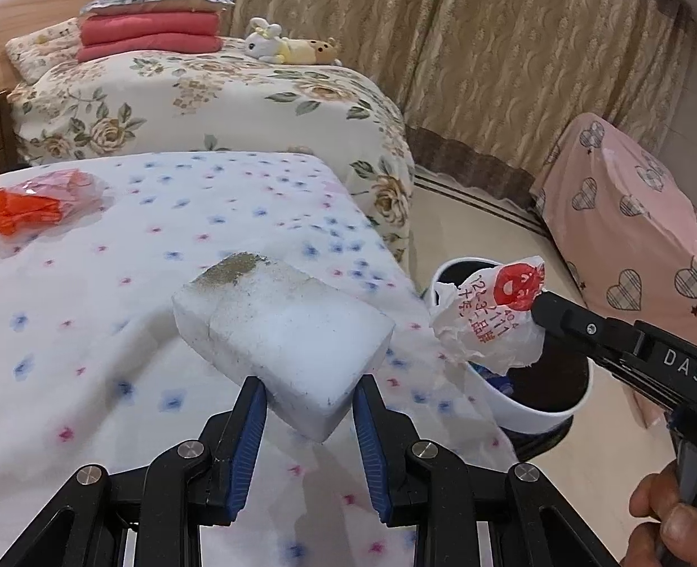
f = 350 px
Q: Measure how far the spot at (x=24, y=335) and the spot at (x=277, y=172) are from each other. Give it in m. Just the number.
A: 0.293
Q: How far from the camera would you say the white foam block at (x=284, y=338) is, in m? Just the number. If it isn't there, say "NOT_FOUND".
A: 0.113
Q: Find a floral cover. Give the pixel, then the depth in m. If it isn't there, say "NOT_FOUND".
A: (x=222, y=101), 0.790m
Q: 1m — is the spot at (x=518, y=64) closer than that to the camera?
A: no
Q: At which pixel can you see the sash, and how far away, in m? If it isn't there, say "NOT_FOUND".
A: NOT_FOUND
